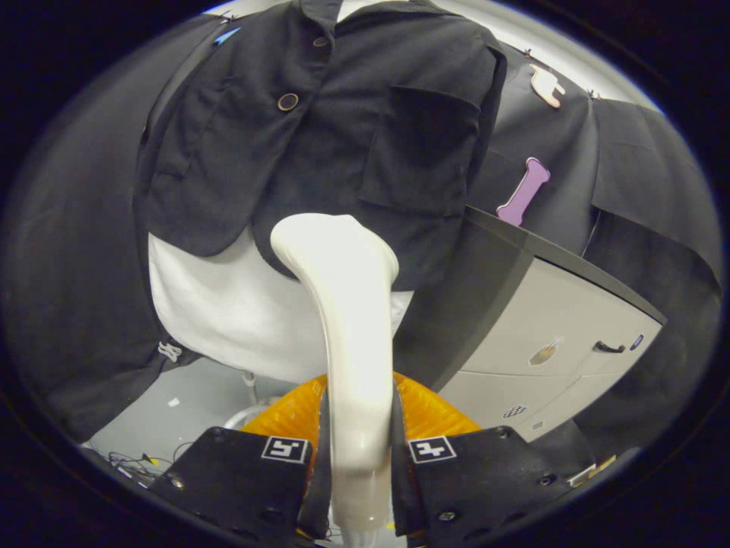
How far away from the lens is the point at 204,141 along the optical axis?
0.172 m

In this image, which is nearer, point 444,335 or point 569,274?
point 569,274

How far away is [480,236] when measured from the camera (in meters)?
0.226

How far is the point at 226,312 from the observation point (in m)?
0.233

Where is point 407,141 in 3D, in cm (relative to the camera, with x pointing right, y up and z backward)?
(3.9, 14.1, -19.4)

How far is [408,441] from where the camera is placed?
0.065 metres

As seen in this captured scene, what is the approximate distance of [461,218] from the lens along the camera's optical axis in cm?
24.1

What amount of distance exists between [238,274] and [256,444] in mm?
210

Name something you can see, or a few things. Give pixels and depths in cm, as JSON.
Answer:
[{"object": "garment steamer", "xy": [354, 327], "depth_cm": 12.1}, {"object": "white garment", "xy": [229, 312], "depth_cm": 23.4}, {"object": "grey cabinet", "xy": [549, 327], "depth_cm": 20.3}, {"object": "black short jacket", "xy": [358, 129], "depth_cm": 19.0}]

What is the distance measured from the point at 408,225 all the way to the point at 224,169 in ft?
0.628

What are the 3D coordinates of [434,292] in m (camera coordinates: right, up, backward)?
(0.081, -0.025, -0.278)

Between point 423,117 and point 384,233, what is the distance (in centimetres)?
14.2

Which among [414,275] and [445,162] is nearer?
[445,162]

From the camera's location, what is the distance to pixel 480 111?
193 millimetres

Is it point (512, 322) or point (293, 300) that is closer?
point (512, 322)

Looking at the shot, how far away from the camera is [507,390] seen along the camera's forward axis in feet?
0.832

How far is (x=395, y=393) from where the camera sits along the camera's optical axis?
108 mm

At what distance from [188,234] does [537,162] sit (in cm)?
99.7
